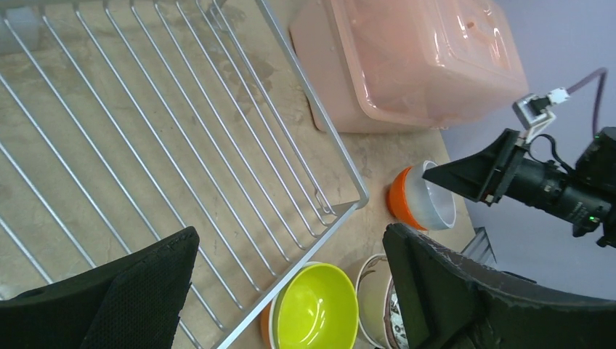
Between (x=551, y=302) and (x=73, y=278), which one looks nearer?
(x=551, y=302)

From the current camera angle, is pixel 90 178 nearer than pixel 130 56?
Yes

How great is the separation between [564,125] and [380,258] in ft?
1.818

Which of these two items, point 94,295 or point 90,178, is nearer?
point 94,295

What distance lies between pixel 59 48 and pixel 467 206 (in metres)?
0.856

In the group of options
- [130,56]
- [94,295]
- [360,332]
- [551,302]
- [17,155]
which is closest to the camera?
[551,302]

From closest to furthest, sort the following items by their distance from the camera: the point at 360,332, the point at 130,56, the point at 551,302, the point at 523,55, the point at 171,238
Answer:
the point at 551,302, the point at 171,238, the point at 130,56, the point at 360,332, the point at 523,55

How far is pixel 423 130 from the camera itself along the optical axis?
0.729 m

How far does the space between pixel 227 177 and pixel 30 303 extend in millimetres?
302

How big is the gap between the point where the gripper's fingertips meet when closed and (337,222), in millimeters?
223

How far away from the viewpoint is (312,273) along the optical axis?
349 millimetres

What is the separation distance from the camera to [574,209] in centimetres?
37.2

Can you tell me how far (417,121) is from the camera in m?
0.465

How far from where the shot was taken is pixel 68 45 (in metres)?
0.286

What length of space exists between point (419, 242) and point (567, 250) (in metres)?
0.801

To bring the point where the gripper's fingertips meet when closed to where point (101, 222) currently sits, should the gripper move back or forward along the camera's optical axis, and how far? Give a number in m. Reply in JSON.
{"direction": "forward", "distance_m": 0.122}

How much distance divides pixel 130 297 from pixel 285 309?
0.926ft

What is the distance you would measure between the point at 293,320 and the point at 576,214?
14.22 inches

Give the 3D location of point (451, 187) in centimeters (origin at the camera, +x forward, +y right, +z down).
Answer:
(43.1, 19.2, 1.3)

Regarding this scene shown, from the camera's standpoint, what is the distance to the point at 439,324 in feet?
0.301

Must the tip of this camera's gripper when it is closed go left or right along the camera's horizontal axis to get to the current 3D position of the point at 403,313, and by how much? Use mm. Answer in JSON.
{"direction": "right", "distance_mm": 44}

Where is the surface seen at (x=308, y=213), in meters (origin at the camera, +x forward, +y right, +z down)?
(0.432, -0.006, 0.049)

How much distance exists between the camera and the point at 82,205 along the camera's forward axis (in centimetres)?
26.4

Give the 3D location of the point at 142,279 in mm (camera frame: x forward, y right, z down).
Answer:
(95, -52, 31)

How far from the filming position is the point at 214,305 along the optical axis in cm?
31.6

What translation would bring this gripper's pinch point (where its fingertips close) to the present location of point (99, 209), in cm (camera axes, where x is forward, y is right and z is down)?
(12.0, -17.7, 0.2)

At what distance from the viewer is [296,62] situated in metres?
0.347
